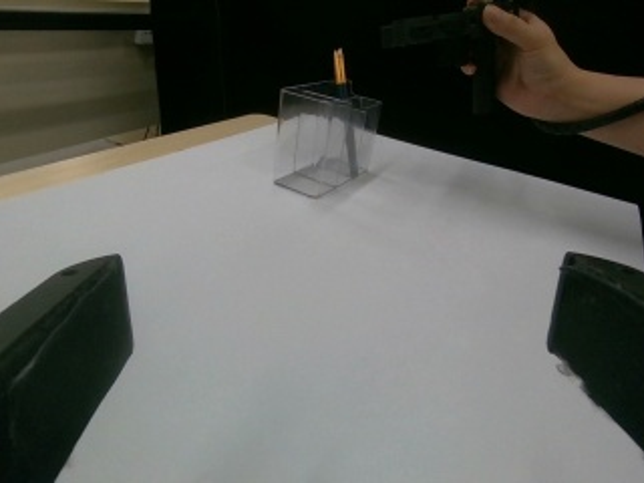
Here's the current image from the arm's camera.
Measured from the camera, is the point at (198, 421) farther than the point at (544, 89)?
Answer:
No.
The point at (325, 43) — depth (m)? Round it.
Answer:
The camera is 1.19 metres from the point at (325, 43).
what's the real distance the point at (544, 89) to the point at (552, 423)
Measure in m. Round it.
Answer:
About 0.34 metres apart.
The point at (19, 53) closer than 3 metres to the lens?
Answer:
Yes.
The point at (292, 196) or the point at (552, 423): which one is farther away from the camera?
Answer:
The farther one is the point at (292, 196).
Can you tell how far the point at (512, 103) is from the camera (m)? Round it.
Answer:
Maybe 0.48 metres.
